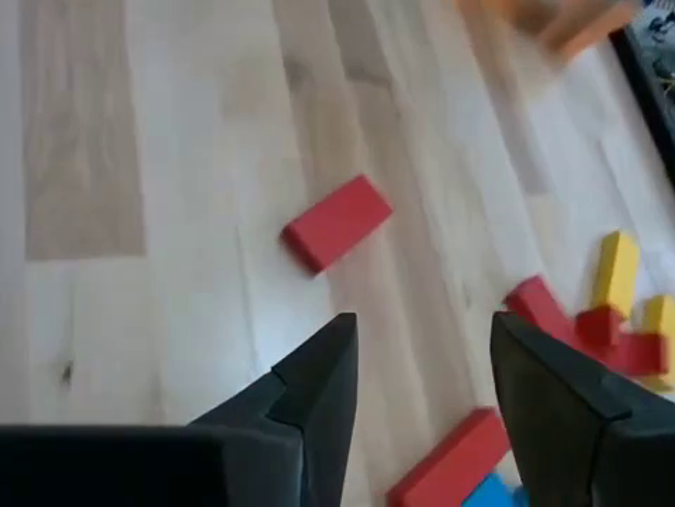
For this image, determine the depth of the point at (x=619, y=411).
59 millimetres
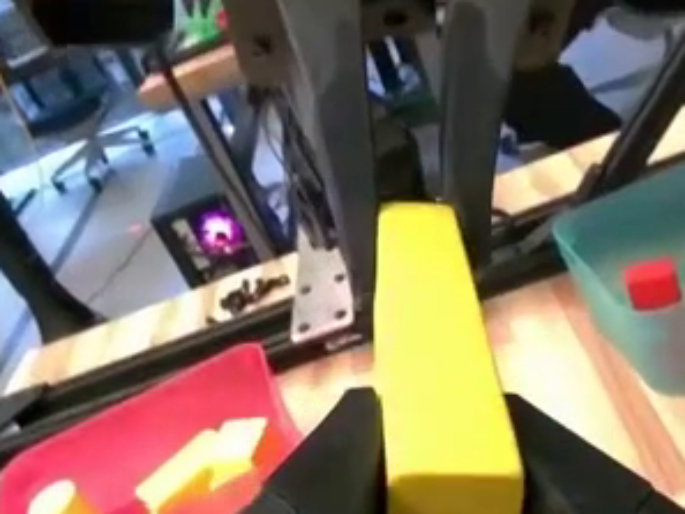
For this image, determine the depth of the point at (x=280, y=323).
612 millimetres
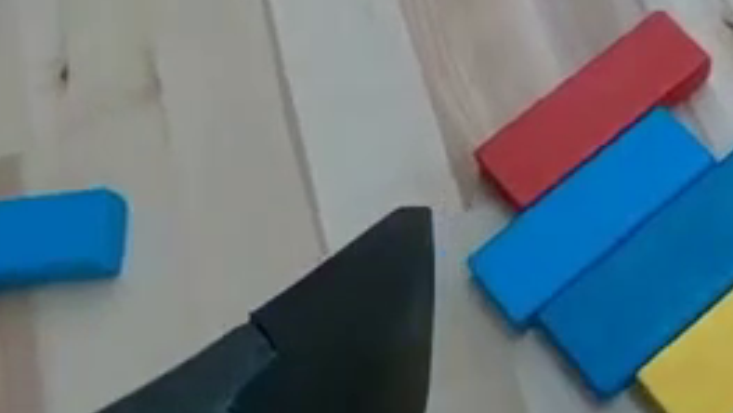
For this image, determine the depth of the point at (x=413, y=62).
304 millimetres
